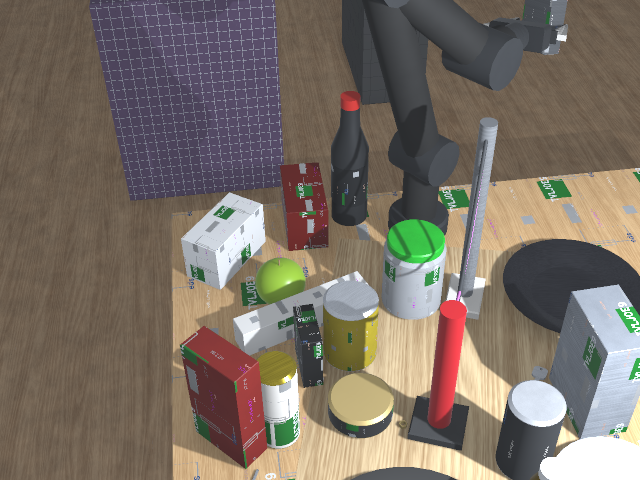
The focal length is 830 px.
what depth is the box located at <598, 361> at
[mm] Answer in a sentence.
In camera coordinates, the box located at <598, 361> has a depth of 968 mm.
camera to the jar located at <413, 269> distance pls
[mm] Answer in a sentence.
Relative to the camera, the jar located at <413, 269> sits at a depth of 1138 mm.
In terms of distance to the camera, which is greater: the point at <324, 214> or the point at <420, 413>? Answer in a sentence.
Comparing the point at <420, 413> and the point at <324, 214>, the more distant object is the point at <324, 214>.
is the point at <561, 293> further away than 3000 mm from cam
Nope.
